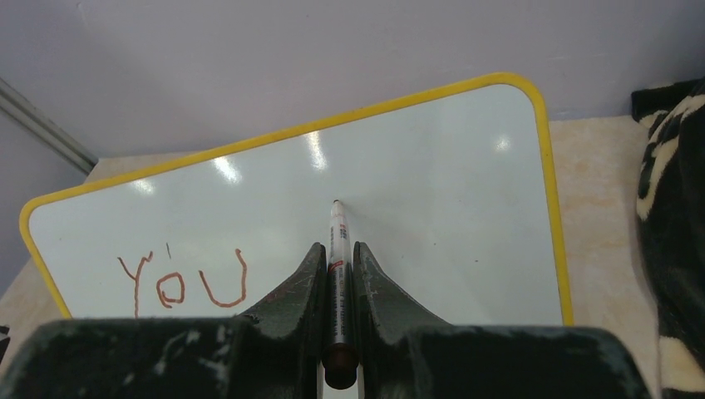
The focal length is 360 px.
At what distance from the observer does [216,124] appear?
0.598m

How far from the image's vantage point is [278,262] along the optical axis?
23.4 centimetres

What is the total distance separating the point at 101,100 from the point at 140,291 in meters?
0.490

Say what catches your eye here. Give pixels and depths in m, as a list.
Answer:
- marker (337, 278): 0.116 m

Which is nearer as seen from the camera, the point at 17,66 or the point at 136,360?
the point at 136,360

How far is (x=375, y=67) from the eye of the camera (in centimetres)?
47.1

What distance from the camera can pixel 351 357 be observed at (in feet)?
0.287

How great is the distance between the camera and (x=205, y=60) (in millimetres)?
496

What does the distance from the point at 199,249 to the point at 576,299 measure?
34.3 centimetres

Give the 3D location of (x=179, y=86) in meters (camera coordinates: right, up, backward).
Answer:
(-0.263, 0.175, -0.542)

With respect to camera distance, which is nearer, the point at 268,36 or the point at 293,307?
the point at 293,307

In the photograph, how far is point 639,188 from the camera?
37.2 centimetres

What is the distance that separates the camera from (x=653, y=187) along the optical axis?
1.162 ft

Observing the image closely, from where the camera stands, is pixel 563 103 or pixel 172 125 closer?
pixel 563 103

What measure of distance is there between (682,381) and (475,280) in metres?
0.223

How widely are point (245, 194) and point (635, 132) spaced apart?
1.543ft

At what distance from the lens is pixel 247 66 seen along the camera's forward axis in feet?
1.631

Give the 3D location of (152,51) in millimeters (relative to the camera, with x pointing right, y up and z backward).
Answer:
(-280, 210, -496)
